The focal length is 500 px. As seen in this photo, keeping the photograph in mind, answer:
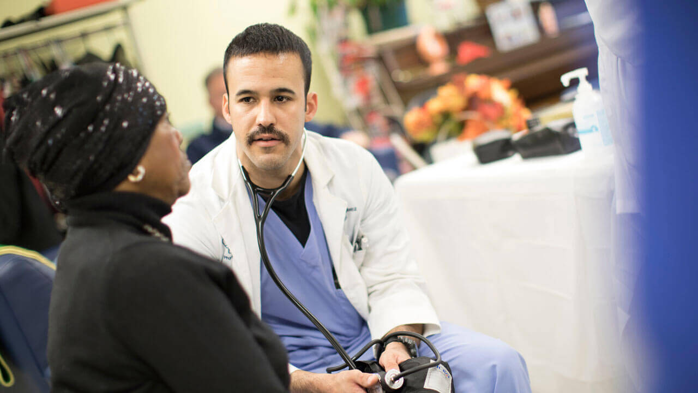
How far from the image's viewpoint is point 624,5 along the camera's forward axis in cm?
90

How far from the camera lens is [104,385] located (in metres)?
0.63

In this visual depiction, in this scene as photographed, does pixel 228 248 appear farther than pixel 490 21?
No

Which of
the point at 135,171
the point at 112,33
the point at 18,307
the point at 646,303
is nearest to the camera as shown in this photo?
the point at 135,171

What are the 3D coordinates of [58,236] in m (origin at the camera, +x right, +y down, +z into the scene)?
(-1.32, 0.18, 2.29)

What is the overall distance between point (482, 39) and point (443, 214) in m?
2.87

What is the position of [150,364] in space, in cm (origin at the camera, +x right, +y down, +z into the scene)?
(-25, 21, 63)

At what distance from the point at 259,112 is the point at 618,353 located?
107 cm

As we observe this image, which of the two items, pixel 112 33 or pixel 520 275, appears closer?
pixel 520 275

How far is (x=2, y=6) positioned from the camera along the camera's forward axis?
11.4ft

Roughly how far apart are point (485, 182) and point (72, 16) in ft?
8.04

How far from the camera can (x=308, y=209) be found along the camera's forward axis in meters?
1.28

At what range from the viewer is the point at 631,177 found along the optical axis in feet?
3.36

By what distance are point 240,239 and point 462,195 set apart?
745 millimetres

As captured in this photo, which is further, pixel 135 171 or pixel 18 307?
pixel 18 307

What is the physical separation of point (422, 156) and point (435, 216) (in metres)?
1.33

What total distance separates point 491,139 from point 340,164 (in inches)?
22.0

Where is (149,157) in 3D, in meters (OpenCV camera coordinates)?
(-0.28, -0.06, 0.72)

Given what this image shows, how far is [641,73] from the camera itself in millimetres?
911

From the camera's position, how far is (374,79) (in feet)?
12.7

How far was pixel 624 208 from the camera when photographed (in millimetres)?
1094

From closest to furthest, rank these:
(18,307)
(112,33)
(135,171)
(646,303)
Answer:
1. (135,171)
2. (646,303)
3. (18,307)
4. (112,33)

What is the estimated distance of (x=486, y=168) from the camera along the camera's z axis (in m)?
1.57
